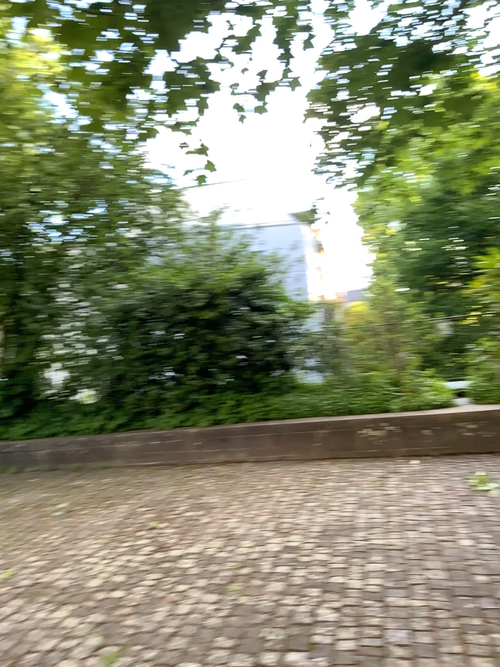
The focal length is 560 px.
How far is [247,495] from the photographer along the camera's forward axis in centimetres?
453

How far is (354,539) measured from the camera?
11.0 feet

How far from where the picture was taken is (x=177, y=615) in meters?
2.62

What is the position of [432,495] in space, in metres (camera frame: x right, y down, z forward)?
(1.35, 1.24, 4.08)

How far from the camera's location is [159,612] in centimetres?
266

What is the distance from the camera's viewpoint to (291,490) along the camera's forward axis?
4.59 metres

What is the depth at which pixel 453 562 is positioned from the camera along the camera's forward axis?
2920 mm

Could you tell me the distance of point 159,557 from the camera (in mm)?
3299

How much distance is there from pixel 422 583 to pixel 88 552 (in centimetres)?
199

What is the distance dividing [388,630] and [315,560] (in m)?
0.77

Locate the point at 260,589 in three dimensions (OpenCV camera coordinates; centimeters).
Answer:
(6, 133, 282)

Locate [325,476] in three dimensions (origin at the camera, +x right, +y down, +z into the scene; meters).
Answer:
(0.68, 1.34, 4.96)

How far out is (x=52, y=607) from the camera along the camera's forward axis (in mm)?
2783

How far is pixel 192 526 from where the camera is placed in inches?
151
